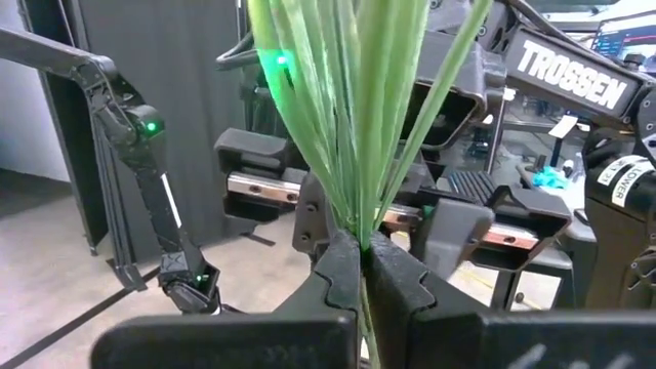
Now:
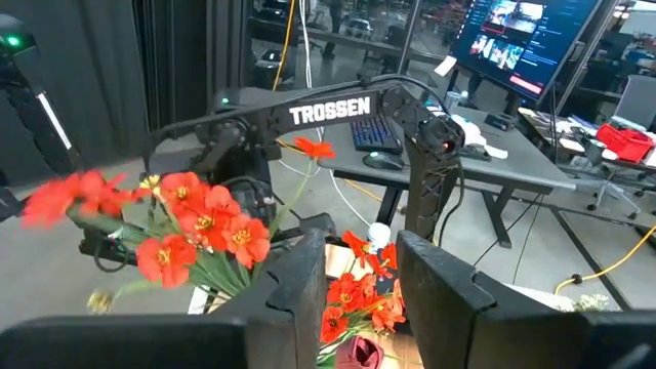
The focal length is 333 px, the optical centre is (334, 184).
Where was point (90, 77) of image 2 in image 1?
[207, 167]
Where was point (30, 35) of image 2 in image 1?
[162, 121]
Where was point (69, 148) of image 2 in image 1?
[179, 226]
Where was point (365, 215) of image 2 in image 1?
hidden
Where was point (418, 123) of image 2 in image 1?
moved
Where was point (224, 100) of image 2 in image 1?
moved
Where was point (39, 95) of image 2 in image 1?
[162, 175]
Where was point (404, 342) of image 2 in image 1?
out of view
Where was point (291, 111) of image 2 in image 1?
moved
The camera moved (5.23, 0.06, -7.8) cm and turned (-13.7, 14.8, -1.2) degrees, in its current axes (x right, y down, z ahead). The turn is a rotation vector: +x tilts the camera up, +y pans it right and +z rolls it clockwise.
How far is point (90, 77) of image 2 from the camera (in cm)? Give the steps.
In image 1: (207, 167)
Lens distortion: small
With the camera's turn undone = (207, 167) rotated by (13.7, -14.8, 1.2) degrees = (86, 71)
Parallax in y = 71 - 77 = -6 px, too small to triangulate
Estimated depth ≈ 186.1 cm
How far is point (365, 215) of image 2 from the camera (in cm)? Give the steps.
In image 1: hidden, so can't triangulate
Estimated depth ≈ 222.1 cm
